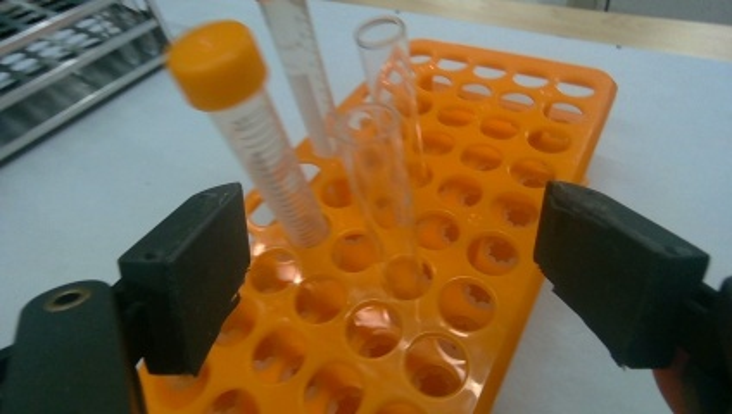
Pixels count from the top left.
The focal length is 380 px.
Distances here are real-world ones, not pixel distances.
how far away is pixel <679, 28> from pixel <199, 200> Answer: 428 mm
How much depth separates pixel <404, 211> from pixel <152, 213>? Answer: 128 mm
Based on this photo, what's the distance between pixel <249, 135> and pixel <441, 130>? Answer: 107 mm
is the camera less than 200 mm away from pixel <249, 135> Answer: yes
Relative to the camera, is pixel <441, 130> farther off than pixel <128, 99>? Answer: no
